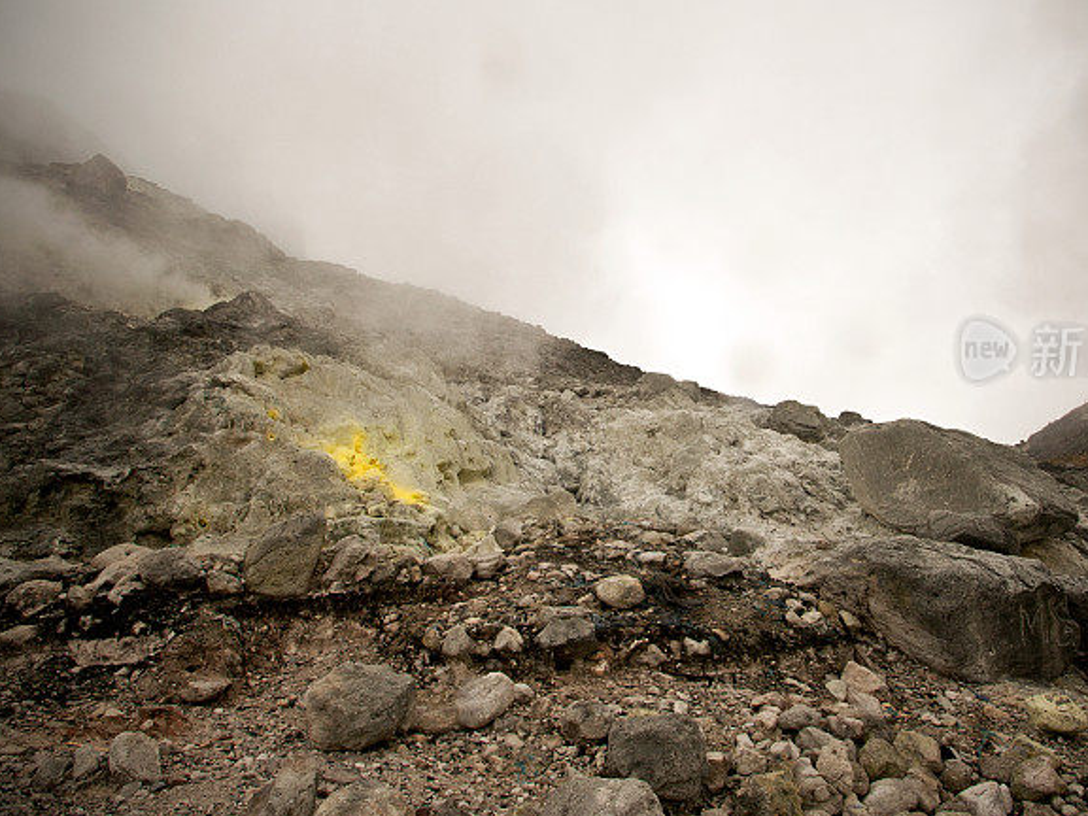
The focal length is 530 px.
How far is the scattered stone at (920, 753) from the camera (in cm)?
372.9
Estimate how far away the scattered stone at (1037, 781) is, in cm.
344.3
